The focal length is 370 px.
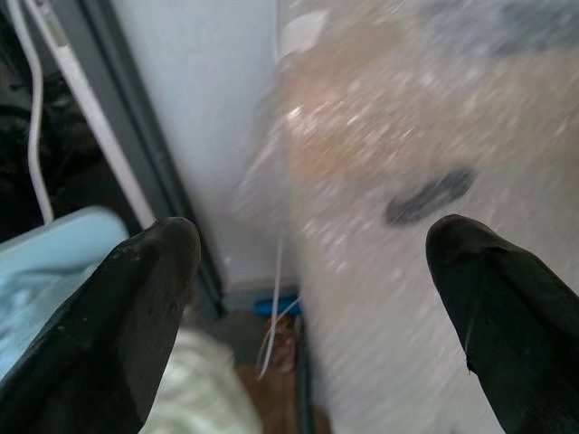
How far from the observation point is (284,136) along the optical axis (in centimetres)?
21.5

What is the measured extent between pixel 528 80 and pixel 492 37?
28 mm

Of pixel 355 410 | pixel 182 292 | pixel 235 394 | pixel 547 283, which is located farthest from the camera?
pixel 355 410

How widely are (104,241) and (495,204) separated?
1.468 feet

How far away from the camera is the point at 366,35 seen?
19.8 cm

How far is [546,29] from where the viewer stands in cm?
17.6

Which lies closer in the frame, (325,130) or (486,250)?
(486,250)

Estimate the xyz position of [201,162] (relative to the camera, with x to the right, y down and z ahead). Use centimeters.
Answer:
(-20.7, -12.2, 83.4)

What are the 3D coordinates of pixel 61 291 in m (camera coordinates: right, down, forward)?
(-0.250, 0.081, 0.395)

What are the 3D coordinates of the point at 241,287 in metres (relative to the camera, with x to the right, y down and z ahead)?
(-0.134, 0.185, 0.961)

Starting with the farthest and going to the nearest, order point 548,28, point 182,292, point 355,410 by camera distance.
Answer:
point 355,410 → point 548,28 → point 182,292

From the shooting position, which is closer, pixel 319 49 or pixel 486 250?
pixel 486 250

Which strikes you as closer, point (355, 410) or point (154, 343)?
point (154, 343)

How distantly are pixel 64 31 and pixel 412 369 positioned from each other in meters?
0.722

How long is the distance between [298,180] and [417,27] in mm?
104

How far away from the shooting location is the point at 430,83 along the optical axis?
18.8 cm

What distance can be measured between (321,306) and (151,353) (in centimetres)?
22.3

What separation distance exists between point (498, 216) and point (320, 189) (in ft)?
0.352

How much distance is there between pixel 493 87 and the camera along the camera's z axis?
0.183 meters

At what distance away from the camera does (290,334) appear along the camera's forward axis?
887 mm

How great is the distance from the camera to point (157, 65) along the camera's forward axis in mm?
701

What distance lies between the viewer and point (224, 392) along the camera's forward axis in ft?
0.959

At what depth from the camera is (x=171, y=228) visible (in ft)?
0.297
